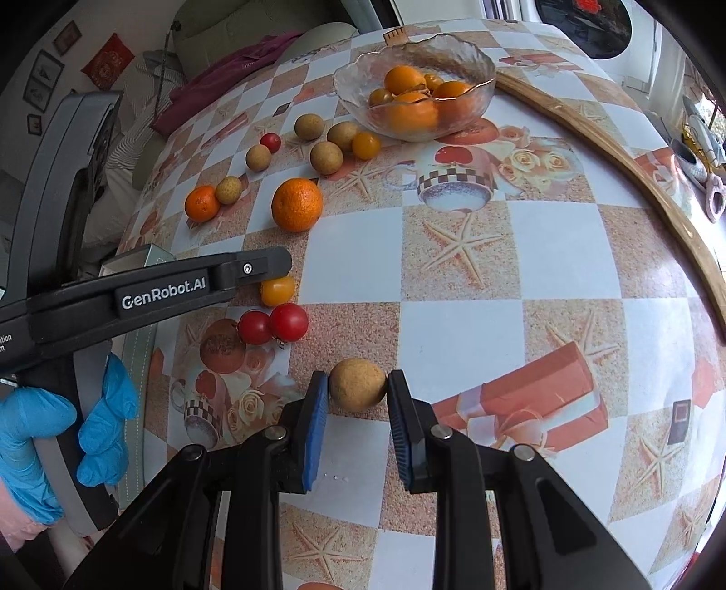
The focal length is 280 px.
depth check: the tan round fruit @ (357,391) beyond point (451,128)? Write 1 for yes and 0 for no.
0
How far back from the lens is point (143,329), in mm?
217
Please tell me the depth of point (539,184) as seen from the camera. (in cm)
13.5
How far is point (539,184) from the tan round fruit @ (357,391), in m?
0.162
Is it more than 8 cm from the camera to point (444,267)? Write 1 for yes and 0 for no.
1
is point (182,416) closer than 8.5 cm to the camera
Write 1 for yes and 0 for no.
0
